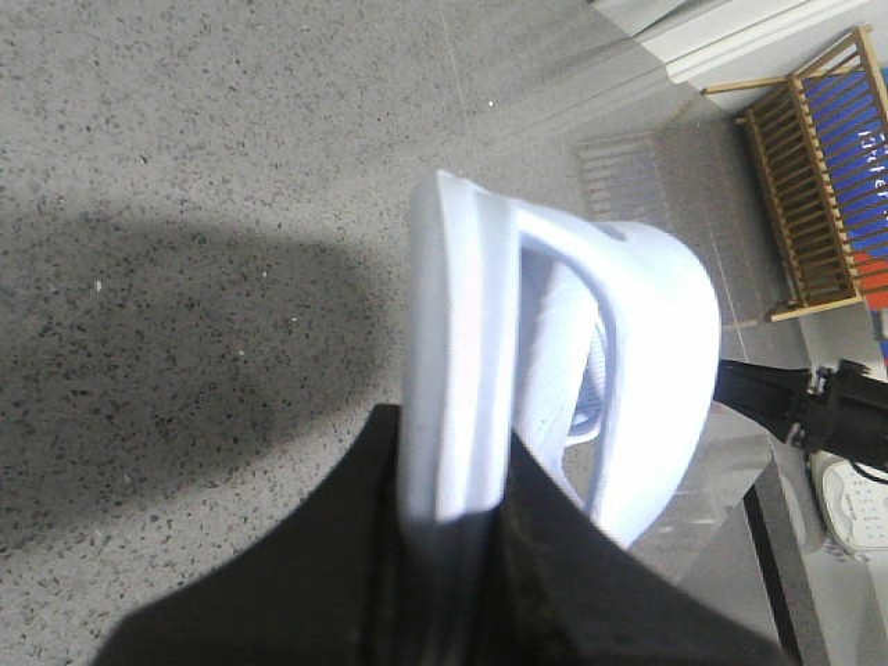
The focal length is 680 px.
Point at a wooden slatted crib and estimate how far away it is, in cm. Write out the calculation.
Pixel: (819, 167)
Edges: (792, 74), (855, 301)
Span in pixels = √((855 - 792)² + (301 - 74)²) = 236 px
Actual span ≈ 45.6 cm
Depth = focal length · actual span / span in pixels = 680 · 45.6 / 236 = 131.4 cm
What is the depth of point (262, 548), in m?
0.069
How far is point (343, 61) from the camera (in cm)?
41.2
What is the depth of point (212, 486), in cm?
27.0
